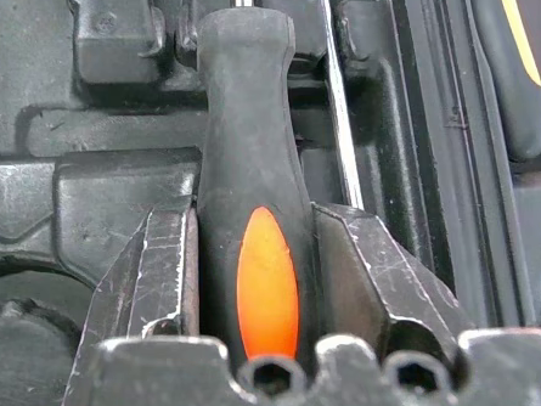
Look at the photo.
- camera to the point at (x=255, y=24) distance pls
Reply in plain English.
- Maybe 9.6 cm.
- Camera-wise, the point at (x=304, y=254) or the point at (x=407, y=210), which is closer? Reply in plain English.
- I'd say the point at (x=304, y=254).
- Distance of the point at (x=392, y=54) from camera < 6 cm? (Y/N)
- N
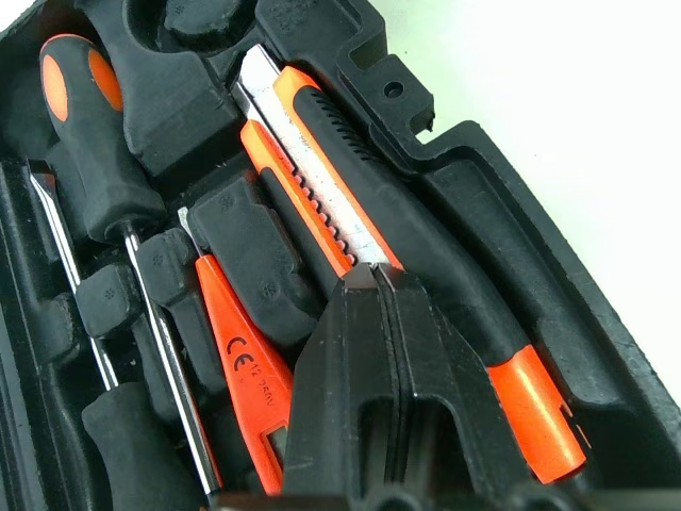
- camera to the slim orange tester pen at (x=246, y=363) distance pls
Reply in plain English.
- Maybe 10.7 cm.
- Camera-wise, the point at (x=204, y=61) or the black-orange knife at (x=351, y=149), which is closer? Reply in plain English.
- I'd say the black-orange knife at (x=351, y=149).
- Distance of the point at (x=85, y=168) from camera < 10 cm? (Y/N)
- N
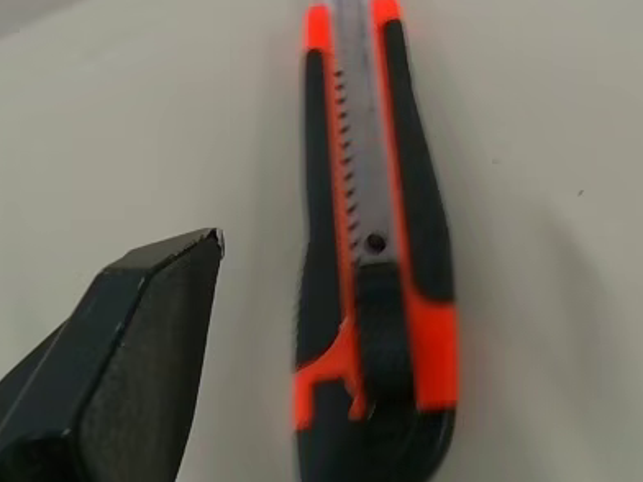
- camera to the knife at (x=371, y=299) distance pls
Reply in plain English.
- Maybe 14.0 cm.
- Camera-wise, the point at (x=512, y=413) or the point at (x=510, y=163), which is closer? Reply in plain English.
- I'd say the point at (x=512, y=413).
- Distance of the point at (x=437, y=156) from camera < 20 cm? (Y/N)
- Y
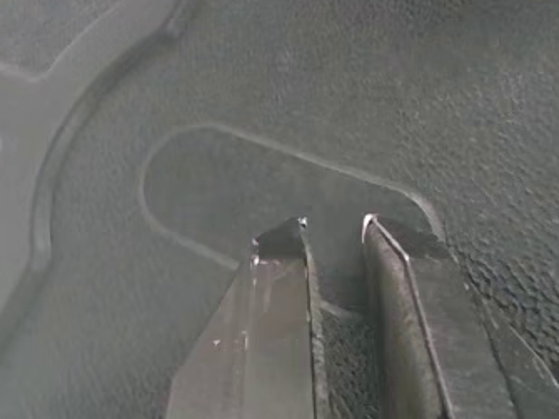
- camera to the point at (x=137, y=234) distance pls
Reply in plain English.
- Maybe 13.8 cm.
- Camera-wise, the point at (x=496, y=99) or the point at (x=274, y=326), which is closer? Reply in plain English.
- I'd say the point at (x=274, y=326).
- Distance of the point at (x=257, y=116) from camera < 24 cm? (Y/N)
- Y
